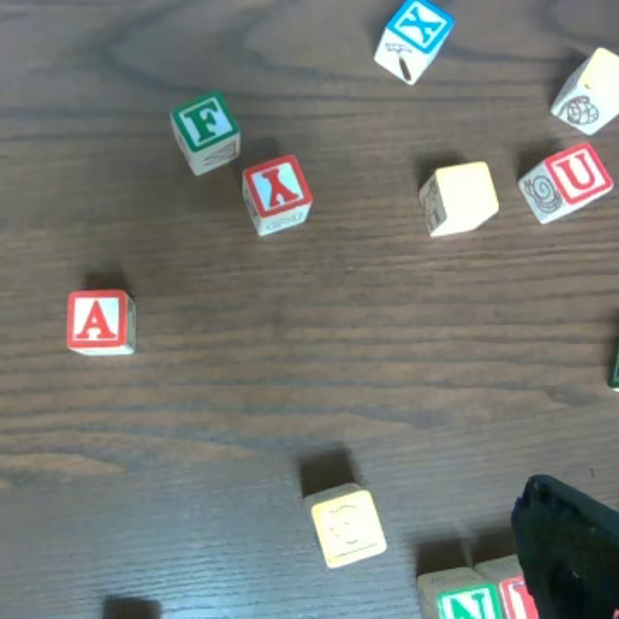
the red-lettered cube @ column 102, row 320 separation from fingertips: 0.206 m
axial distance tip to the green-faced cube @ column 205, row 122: 0.252 m
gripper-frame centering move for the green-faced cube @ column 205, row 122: 0.019 m to the left, then 0.030 m up
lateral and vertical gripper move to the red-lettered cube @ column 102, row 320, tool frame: 0.071 m to the left, then 0.059 m down
